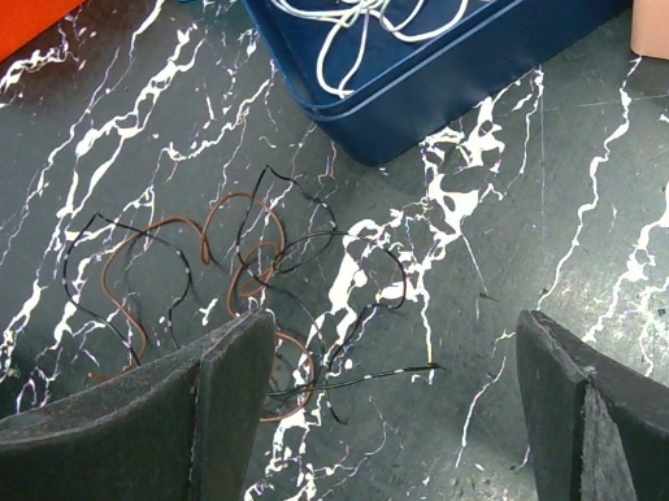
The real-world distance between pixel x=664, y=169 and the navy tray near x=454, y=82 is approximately 10.5 cm.
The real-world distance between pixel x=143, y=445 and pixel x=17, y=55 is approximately 46.4 cm.
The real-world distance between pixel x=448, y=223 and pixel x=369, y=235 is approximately 4.3 cm.
